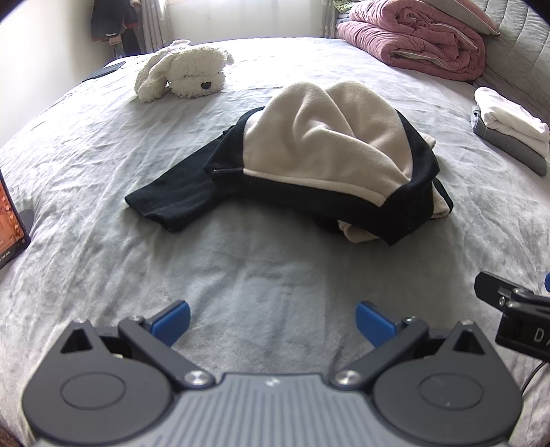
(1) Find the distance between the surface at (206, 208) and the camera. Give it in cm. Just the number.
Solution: 22.3
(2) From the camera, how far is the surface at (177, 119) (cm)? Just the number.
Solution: 36.9
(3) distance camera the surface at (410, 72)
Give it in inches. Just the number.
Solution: 24.3
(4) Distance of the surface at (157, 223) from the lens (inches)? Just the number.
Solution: 8.6
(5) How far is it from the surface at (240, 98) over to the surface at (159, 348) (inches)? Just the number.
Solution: 18.0
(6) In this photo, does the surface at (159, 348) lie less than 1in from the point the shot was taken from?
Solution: Nope.
